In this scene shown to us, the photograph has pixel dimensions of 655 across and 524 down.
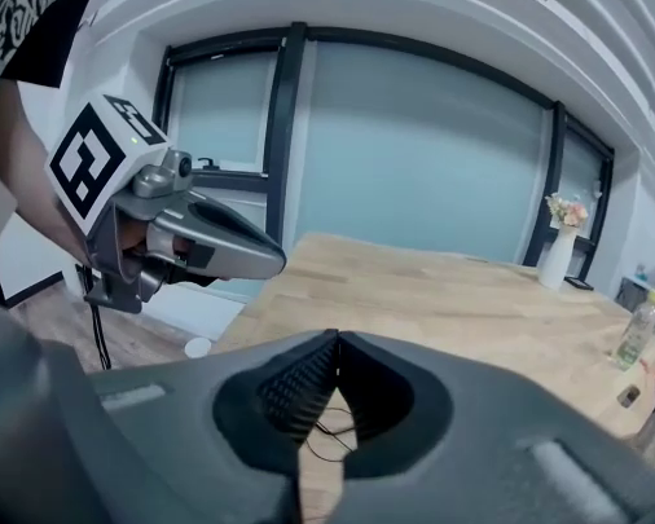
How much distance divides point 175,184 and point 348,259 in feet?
1.558

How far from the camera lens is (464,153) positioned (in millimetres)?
854

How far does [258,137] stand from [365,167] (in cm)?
63.8

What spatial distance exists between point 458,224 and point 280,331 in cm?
117.9

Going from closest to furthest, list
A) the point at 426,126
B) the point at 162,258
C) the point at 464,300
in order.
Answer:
the point at 162,258 < the point at 464,300 < the point at 426,126

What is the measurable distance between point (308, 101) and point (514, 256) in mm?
1677

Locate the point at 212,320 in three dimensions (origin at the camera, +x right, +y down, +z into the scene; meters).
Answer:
(-0.818, 0.433, 1.294)

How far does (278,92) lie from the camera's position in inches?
29.33

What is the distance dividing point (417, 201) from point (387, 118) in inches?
19.13

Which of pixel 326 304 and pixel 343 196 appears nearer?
pixel 326 304

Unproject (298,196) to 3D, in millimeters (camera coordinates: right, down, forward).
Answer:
(-168, -373, 1061)

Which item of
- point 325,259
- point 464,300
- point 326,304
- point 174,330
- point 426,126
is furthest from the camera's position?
point 174,330

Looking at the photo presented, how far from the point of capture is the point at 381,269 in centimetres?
52.3

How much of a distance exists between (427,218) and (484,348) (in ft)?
3.026

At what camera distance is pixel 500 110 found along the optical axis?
705mm

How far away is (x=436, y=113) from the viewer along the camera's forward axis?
2.582 ft

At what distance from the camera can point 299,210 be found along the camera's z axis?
3.592 ft

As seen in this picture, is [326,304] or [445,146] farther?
[445,146]

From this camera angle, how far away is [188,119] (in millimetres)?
917

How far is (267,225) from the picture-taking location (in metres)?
1.038

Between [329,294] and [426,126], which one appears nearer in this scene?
[329,294]

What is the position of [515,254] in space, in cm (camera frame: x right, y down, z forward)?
(132.2, -1.3, 105.0)

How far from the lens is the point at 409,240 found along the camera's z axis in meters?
1.096
